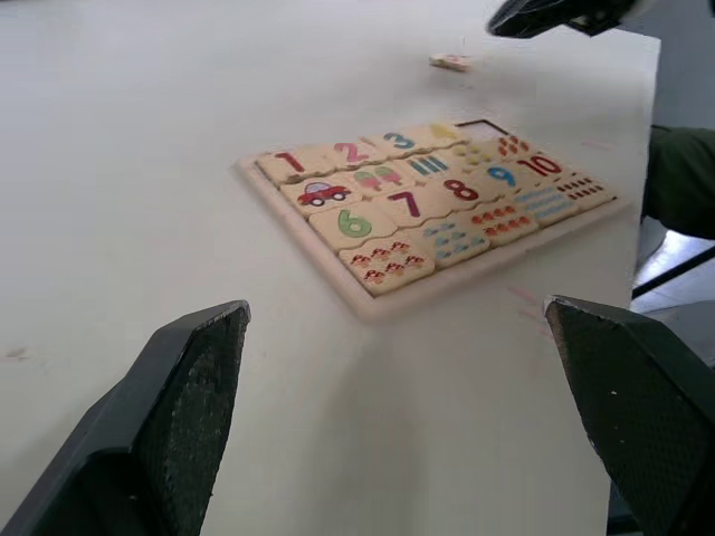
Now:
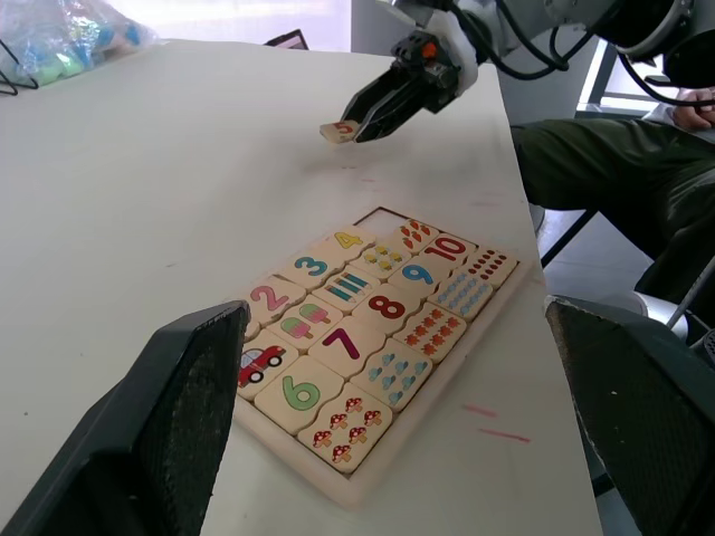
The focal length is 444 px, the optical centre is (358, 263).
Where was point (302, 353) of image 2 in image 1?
[365, 198]
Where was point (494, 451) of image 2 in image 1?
[526, 329]
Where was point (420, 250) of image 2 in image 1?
[512, 160]
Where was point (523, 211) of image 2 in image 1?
[638, 162]
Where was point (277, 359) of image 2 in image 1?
[341, 195]
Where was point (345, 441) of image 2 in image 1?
[381, 269]
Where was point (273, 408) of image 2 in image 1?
[324, 227]
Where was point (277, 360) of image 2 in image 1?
[341, 196]
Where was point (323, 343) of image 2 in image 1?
[388, 197]
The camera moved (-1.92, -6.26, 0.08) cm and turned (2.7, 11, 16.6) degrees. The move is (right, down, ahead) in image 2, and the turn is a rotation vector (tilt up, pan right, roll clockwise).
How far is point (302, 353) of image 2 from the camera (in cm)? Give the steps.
In image 1: (365, 198)
Lens distortion: small
Corrected for the turn = (365, 198) rotated by (-2.7, -11, -16.6) degrees = (264, 231)
Shift in y = 231 - 353 = -122 px
Pixels from centre = 231 - 263 = -32 px
Depth = (focal length * move down - pixels from centre * move ahead) / shift = (444 * (-6.26) - (-32) * 0.08) / (-122) = (-2779.44 - (-2.56)) / (-122) = -2776.88 / (-122) = 22.8 cm
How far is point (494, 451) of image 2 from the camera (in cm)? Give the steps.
In image 1: (526, 329)
Lens distortion: small
Corrected for the turn = (526, 329) rotated by (-2.7, -11, -16.6) degrees = (450, 310)
Shift in y = 310 - 451 = -141 px
Pixels from centre = 310 - 263 = 47 px
Depth = (focal length * move down - pixels from centre * move ahead) / shift = (444 * (-6.26) - 47 * 0.08) / (-141) = (-2779.44 - 3.76) / (-141) = -2783.2 / (-141) = 19.7 cm
